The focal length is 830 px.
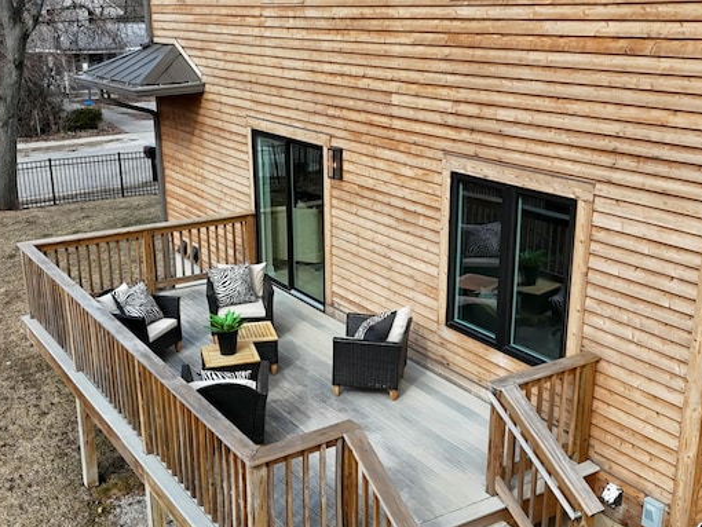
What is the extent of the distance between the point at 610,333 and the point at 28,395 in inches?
276

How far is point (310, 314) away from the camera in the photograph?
941cm

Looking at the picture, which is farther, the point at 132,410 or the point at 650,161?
the point at 132,410

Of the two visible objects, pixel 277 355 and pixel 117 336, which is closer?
pixel 117 336

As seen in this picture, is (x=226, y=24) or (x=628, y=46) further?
(x=226, y=24)

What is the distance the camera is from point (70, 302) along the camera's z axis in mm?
7577

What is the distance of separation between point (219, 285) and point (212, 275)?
170 millimetres

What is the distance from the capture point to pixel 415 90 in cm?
732

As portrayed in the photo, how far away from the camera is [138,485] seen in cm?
812

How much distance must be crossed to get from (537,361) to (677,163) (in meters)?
2.02

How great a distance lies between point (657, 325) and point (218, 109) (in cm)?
703

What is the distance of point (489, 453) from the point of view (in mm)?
5686

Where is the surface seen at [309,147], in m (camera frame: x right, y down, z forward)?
(-0.46, -1.27, 9.16)

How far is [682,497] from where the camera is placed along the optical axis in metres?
5.42

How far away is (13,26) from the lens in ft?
61.2

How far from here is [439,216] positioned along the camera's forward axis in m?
7.29

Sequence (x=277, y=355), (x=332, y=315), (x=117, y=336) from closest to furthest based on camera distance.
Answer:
(x=117, y=336) → (x=277, y=355) → (x=332, y=315)

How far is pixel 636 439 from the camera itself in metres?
5.72

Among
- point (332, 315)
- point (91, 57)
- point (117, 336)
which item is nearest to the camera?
point (117, 336)

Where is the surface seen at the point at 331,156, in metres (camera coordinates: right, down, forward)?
(-0.21, -1.11, 8.67)

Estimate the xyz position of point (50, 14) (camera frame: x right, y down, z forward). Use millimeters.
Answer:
(-12520, -10363, 34749)

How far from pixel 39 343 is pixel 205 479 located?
13.6 feet

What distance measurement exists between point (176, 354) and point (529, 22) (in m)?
4.74
